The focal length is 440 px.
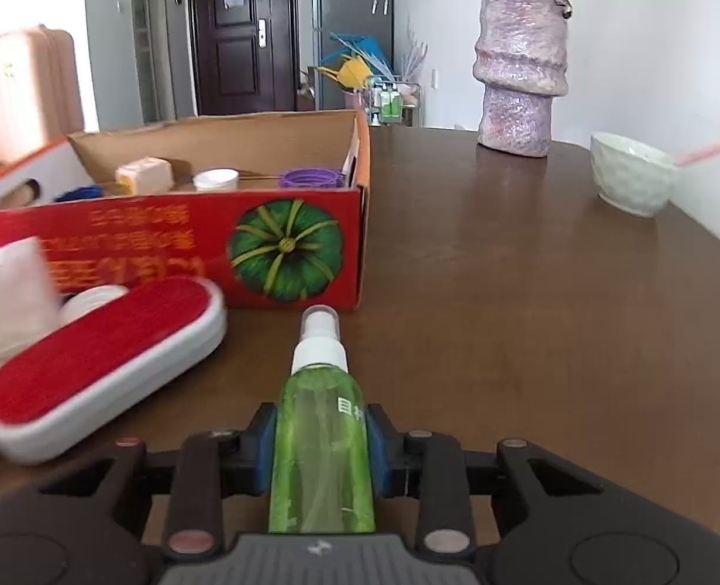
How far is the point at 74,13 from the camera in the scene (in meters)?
1.843

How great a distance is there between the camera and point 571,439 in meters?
0.162

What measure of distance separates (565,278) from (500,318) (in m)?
0.079

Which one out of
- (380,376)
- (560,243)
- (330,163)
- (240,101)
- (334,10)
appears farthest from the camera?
(240,101)

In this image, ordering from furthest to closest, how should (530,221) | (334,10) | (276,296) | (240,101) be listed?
(240,101) > (334,10) > (530,221) > (276,296)

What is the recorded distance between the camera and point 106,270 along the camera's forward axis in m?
0.215

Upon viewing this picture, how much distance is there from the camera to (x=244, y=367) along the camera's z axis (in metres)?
0.193

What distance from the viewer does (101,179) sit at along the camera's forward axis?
401 millimetres

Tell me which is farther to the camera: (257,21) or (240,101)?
(240,101)

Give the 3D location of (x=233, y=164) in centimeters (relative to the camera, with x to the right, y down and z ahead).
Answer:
(-12.1, -12.6, 40.0)

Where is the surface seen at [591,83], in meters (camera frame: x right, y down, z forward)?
(0.417, -0.371, 0.628)

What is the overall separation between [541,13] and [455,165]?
9.59 inches

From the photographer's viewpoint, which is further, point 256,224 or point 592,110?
point 592,110

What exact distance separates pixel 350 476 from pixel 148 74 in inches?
158.22

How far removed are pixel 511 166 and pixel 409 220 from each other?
0.769ft

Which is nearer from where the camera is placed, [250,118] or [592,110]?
[250,118]

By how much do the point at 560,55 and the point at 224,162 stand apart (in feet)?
1.438

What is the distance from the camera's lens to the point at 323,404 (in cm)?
12.0

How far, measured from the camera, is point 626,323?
232 mm

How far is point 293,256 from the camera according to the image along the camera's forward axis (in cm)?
21.1

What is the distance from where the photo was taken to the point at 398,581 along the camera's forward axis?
47 millimetres

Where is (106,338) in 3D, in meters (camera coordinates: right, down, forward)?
(-0.109, 0.019, 0.164)

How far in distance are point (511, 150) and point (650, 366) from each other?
0.415m
